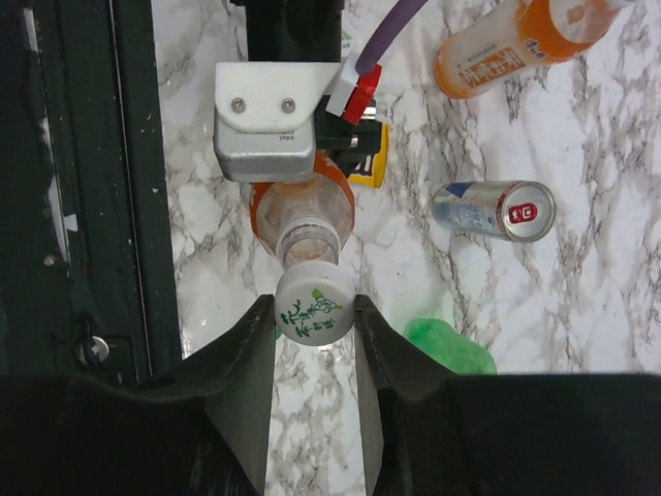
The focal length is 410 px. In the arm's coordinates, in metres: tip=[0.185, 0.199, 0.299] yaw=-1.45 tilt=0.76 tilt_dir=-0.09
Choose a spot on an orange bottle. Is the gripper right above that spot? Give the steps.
Orange bottle: pixel (524, 35)
Where the gripper would land: (316, 303)
Offset right in the image ≈ 0.171 m
Offset up in the image ≈ 0.151 m
Image right, in the arm's axes = (cos(yaw), sin(yaw)) = (cos(-1.45), sin(-1.45)) = (0.121, -0.993)
Image up, in the arm's axes = (-sin(yaw), cos(yaw)) = (0.993, 0.121)
Move = offset right × image right + offset up × image up = 0.171 × (0.121, -0.993) + 0.151 × (0.993, 0.121) = (0.171, -0.152) m
Goal = tip + move = (0.185, 0.199) + (0.171, -0.152) = (0.356, 0.047) m
Length of the move = √(0.171² + (-0.152)²) = 0.229 m
Lined up (within 0.02 m)? 0.229 ≥ 0.02, so no
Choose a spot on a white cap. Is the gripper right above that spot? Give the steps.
White cap: pixel (315, 293)
Where the gripper would land: (316, 303)
Offset right in the image ≈ -0.002 m
Offset up in the image ≈ 0.007 m
Image right, in the arm's axes = (cos(yaw), sin(yaw)) = (cos(-1.45), sin(-1.45)) = (0.121, -0.993)
Image up, in the arm's axes = (-sin(yaw), cos(yaw)) = (0.993, 0.121)
Move = offset right × image right + offset up × image up = -0.002 × (0.121, -0.993) + 0.007 × (0.993, 0.121) = (0.007, 0.003) m
Goal = tip + move = (0.185, 0.199) + (0.007, 0.003) = (0.192, 0.202) m
Length of the move = √(0.007² + 0.003²) = 0.008 m
Lined up (within 0.02 m)? 0.008 < 0.02, so yes
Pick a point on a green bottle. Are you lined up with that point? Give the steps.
Green bottle: pixel (435, 336)
Where the gripper would land: (316, 303)
Offset right in the image ≈ 0.161 m
Offset up in the image ≈ -0.105 m
Image right, in the arm's axes = (cos(yaw), sin(yaw)) = (cos(-1.45), sin(-1.45)) = (0.121, -0.993)
Image up, in the arm's axes = (-sin(yaw), cos(yaw)) = (0.993, 0.121)
Move = offset right × image right + offset up × image up = 0.161 × (0.121, -0.993) + (-0.105) × (0.993, 0.121) = (-0.085, -0.173) m
Goal = tip + move = (0.185, 0.199) + (-0.085, -0.173) = (0.100, 0.026) m
Length of the move = √((-0.085)² + (-0.173)²) = 0.193 m
Lined up (within 0.02 m)? 0.193 ≥ 0.02, so no
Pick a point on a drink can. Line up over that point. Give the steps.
Drink can: pixel (512, 211)
Where the gripper would land: (316, 303)
Offset right in the image ≈ 0.187 m
Offset up in the image ≈ 0.027 m
Image right, in the arm's axes = (cos(yaw), sin(yaw)) = (cos(-1.45), sin(-1.45)) = (0.121, -0.993)
Image up, in the arm's axes = (-sin(yaw), cos(yaw)) = (0.993, 0.121)
Move = offset right × image right + offset up × image up = 0.187 × (0.121, -0.993) + 0.027 × (0.993, 0.121) = (0.049, -0.182) m
Goal = tip + move = (0.185, 0.199) + (0.049, -0.182) = (0.234, 0.017) m
Length of the move = √(0.049² + (-0.182)²) = 0.188 m
Lined up before the move (within 0.02 m)? 0.188 ≥ 0.02, so no
